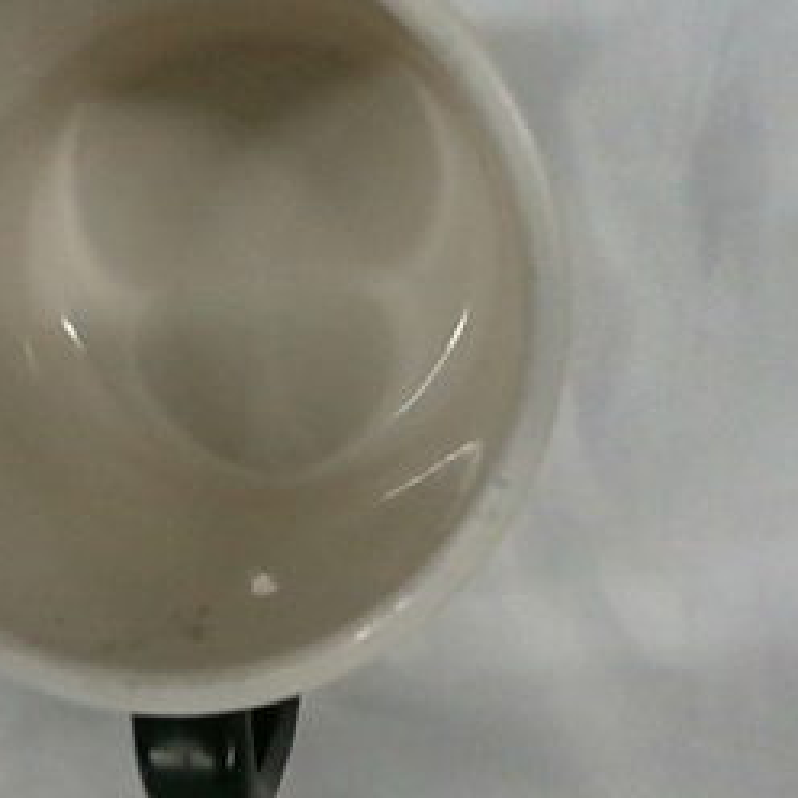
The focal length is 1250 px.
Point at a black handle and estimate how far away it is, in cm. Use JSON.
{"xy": [207, 767], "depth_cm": 20.1}
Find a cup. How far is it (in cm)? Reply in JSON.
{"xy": [162, 291], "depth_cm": 21.4}
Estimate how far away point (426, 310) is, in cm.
21.0
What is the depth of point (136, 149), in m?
0.210
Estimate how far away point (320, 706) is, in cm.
22.7
